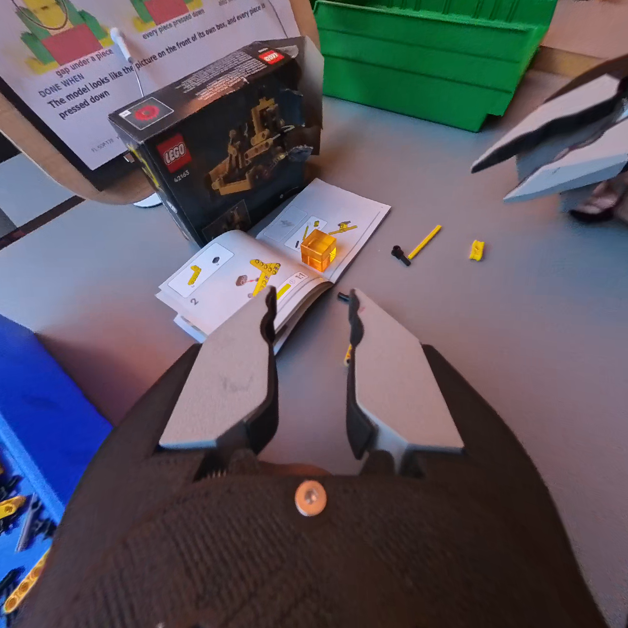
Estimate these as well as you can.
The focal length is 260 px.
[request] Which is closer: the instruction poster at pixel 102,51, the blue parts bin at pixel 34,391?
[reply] The blue parts bin is closest.
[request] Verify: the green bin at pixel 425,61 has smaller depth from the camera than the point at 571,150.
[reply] no
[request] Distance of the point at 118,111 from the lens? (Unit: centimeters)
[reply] About 18.0 centimeters from the camera.
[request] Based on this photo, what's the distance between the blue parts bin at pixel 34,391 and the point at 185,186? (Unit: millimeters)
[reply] Just about 165 millimeters.
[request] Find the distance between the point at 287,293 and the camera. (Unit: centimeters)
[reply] Maybe 20.3 centimeters.
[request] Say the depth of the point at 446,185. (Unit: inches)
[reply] I'd say 12.2 inches.
